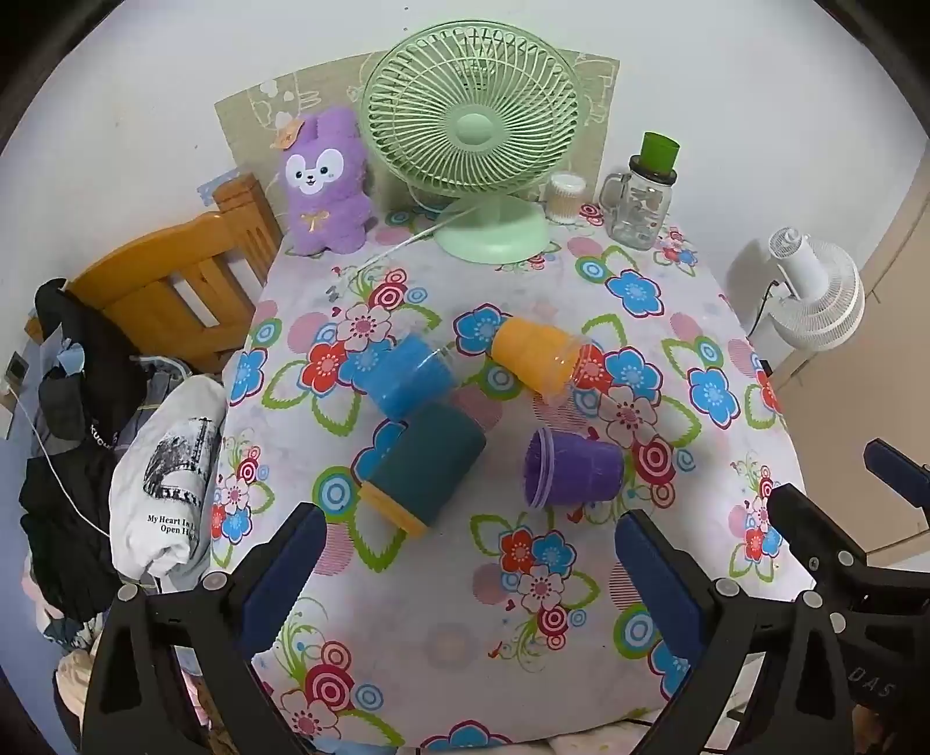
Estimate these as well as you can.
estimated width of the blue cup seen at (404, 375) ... 8 centimetres
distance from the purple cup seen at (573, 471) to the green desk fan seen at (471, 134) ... 31 centimetres
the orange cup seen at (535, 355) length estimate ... 9 centimetres
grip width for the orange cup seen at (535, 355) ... 6 centimetres
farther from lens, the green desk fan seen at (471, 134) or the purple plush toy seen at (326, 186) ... the purple plush toy
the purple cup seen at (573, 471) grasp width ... 6 centimetres
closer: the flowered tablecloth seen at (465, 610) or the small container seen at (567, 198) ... the flowered tablecloth
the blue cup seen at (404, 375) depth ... 32 centimetres
